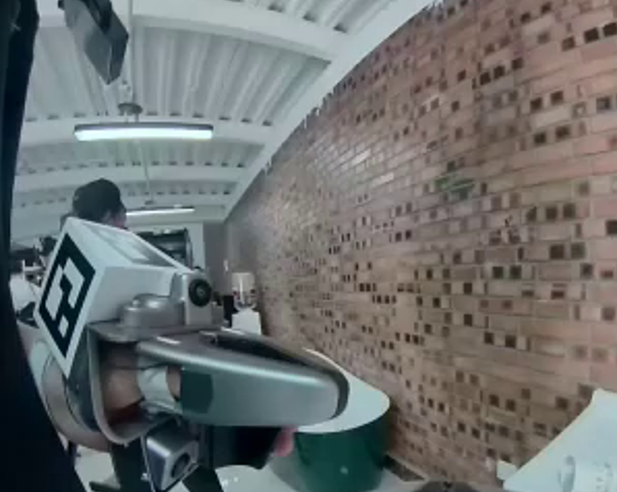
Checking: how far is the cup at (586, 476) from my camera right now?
~10.9 inches
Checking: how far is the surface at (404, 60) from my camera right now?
~57.4 inches
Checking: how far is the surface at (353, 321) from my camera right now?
~72.6 inches
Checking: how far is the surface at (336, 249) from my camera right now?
~79.5 inches
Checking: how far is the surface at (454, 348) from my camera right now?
~43.0 inches
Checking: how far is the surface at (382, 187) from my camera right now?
~62.0 inches
